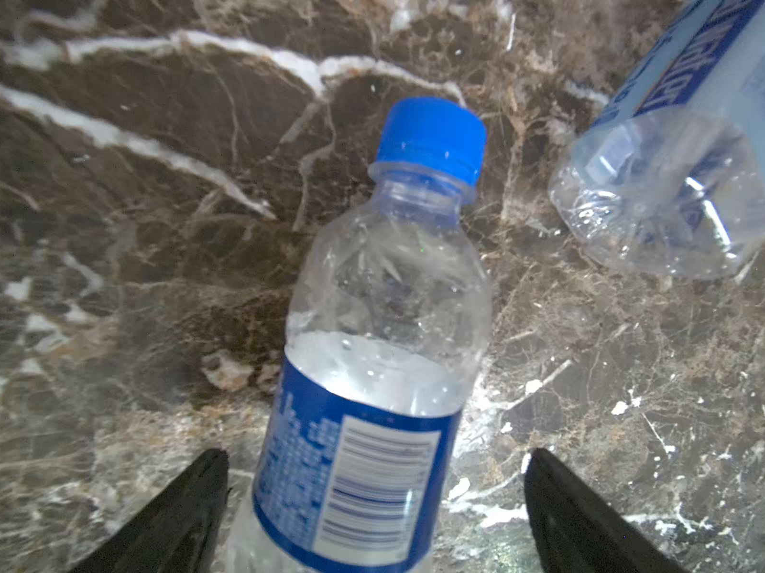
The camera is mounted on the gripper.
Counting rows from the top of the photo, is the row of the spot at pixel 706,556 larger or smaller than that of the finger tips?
larger
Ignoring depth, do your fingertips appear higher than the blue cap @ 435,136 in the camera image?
nope
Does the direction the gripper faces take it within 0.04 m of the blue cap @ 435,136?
nope
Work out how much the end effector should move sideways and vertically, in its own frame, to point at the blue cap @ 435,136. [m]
right: 0.017 m; up: 0.083 m
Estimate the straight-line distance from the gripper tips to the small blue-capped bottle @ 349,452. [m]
about 0.026 m
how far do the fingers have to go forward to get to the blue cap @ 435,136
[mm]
about 30 mm
